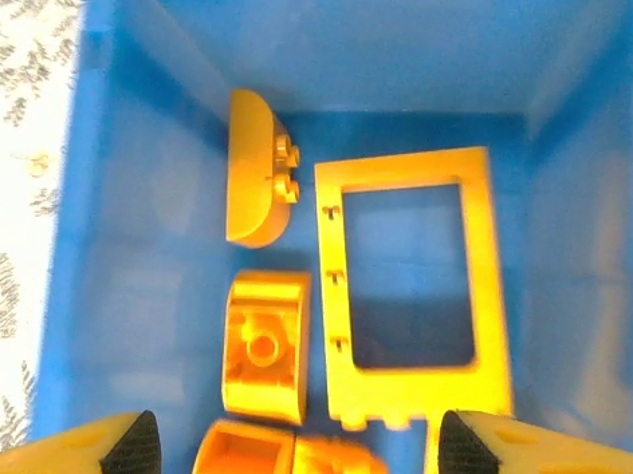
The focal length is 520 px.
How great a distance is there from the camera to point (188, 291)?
19.0 cm

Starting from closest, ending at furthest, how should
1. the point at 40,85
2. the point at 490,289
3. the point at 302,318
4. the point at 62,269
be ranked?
1. the point at 62,269
2. the point at 490,289
3. the point at 302,318
4. the point at 40,85

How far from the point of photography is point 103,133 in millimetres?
144

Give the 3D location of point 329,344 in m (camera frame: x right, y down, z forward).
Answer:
(0.005, 0.041, 0.197)

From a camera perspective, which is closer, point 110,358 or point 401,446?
point 110,358

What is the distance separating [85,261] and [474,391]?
13.6cm

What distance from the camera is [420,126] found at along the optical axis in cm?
23.1

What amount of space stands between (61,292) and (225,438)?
0.096 m

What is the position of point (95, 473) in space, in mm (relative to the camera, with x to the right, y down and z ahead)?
(-29, 31, 67)

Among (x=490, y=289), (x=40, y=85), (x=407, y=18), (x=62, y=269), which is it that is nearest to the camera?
(x=62, y=269)

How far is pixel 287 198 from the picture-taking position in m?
0.227

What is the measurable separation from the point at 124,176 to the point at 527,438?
0.413 ft

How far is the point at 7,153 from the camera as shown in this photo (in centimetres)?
27.5

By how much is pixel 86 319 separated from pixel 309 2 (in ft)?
0.370

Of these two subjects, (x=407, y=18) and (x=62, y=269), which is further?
(x=407, y=18)

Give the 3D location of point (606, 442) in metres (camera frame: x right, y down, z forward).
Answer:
(0.074, 0.053, 0.136)

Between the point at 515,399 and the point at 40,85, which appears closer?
the point at 515,399

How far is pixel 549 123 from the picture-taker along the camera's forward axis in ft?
0.642

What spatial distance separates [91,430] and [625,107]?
13.8cm

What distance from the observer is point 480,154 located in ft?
0.648

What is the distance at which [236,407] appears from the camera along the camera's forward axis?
0.210m

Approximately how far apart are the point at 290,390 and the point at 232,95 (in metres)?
0.123

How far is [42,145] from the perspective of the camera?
0.272m
